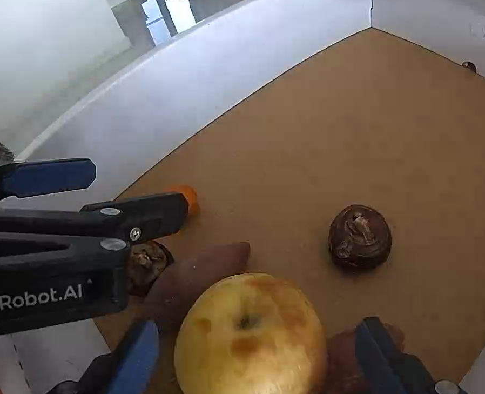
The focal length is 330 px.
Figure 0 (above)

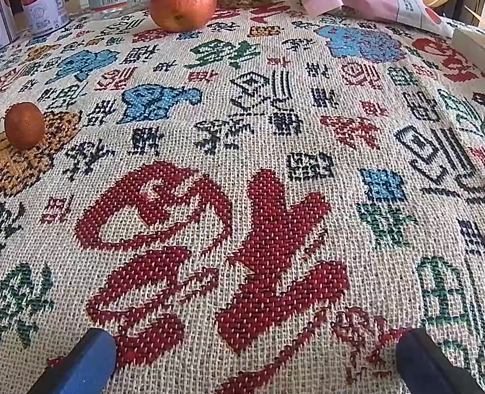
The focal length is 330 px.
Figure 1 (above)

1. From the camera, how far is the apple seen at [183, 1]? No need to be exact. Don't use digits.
Two hundred seventy-four millimetres
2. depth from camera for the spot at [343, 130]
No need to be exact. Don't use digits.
One hundred eighty-one millimetres
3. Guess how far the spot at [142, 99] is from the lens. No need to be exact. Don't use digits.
Two hundred seventeen millimetres
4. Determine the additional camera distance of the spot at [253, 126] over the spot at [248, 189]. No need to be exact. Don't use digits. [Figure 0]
Forty-one millimetres
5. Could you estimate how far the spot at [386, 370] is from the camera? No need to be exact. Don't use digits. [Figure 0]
Seventy-four millimetres
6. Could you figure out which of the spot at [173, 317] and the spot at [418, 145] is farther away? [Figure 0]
The spot at [418, 145]
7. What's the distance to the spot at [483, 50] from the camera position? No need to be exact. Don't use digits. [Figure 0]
Two hundred sixty-two millimetres
